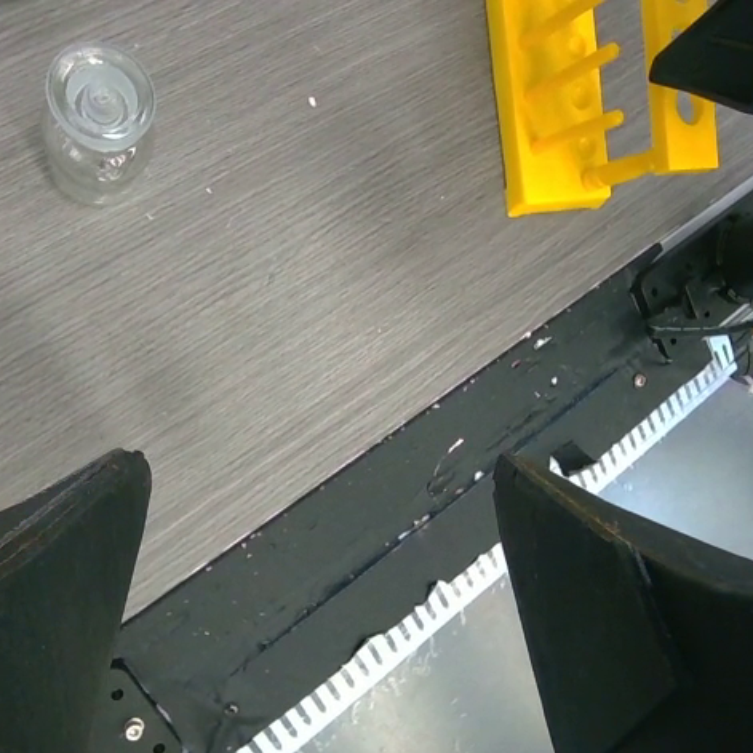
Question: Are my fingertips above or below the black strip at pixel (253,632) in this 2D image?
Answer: Above.

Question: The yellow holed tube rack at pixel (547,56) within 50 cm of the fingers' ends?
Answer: Yes.

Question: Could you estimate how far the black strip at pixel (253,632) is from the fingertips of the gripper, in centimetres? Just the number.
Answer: 24.3

